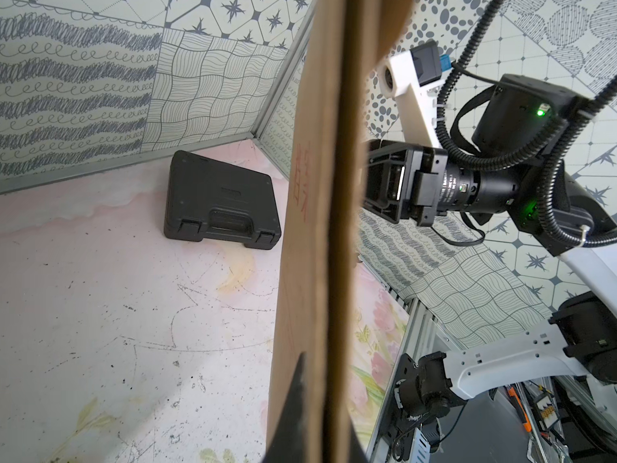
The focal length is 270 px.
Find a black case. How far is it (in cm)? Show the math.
Pixel: (222, 199)
Opposite edges: (167, 193), (276, 206)
Size in the image = √((276 - 167)² + (206 - 193)²) = 110 px
Physical size ≈ 22.8 cm
Distance = focal length × physical size / size in the image = 270 × 22.8 / 110 = 56.0 cm
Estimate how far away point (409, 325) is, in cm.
76.5
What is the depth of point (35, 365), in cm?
33.7
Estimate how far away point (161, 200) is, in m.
0.57
